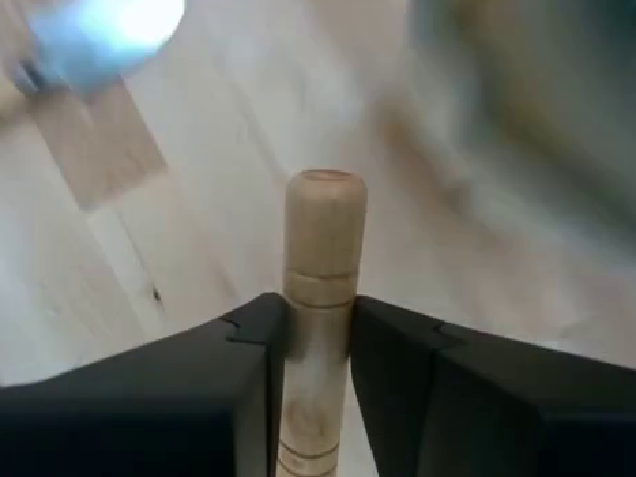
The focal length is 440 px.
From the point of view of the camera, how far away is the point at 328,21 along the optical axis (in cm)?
19.3

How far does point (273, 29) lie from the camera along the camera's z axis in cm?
19.3

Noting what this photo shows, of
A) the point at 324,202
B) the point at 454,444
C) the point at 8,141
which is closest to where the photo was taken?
the point at 454,444

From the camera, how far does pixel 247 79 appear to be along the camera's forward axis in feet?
0.64

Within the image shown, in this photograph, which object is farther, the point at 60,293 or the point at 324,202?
the point at 60,293

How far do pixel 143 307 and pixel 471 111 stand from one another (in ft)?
0.56

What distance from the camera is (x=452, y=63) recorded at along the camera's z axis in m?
0.20

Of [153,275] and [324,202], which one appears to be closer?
[324,202]

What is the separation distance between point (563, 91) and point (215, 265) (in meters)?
0.17

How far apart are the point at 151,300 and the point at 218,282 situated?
0.107 ft

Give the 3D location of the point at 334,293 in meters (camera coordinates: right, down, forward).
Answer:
(0.003, 0.012, 0.098)

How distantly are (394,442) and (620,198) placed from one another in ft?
0.58

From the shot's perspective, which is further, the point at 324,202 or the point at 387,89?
the point at 387,89

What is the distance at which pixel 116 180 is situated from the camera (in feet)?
0.64

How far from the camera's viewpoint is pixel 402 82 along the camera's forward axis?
19.6 cm

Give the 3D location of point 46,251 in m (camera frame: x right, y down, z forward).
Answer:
(-0.127, 0.006, 0.195)

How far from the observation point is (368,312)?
92 mm

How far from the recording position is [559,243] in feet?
0.67

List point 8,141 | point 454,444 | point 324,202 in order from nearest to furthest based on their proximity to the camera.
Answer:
point 454,444, point 324,202, point 8,141

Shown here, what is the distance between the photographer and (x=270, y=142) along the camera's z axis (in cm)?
19.6

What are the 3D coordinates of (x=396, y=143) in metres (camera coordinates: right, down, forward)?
(0.034, -0.042, 0.198)

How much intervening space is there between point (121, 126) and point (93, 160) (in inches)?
0.81

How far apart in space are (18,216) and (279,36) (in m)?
0.15
